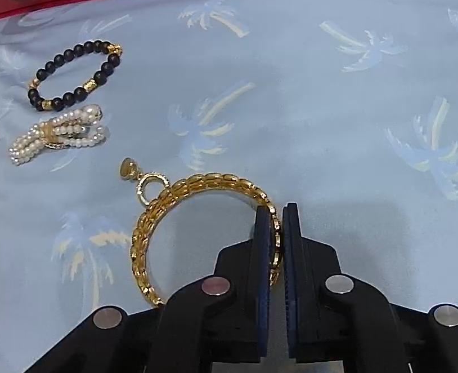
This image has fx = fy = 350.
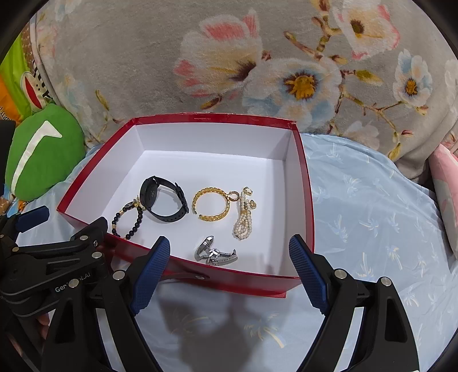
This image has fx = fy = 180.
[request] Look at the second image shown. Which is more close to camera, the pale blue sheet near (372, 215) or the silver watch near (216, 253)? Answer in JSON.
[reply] {"estimate": "silver watch"}
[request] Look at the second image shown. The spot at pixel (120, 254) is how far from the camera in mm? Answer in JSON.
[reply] {"estimate_mm": 178}
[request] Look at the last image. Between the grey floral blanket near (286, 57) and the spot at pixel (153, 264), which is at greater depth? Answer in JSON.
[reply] {"estimate": "grey floral blanket near (286, 57)"}
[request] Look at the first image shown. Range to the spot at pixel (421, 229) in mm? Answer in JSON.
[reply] {"estimate_mm": 121}
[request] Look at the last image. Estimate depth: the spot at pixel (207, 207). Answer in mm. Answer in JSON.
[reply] {"estimate_mm": 271}
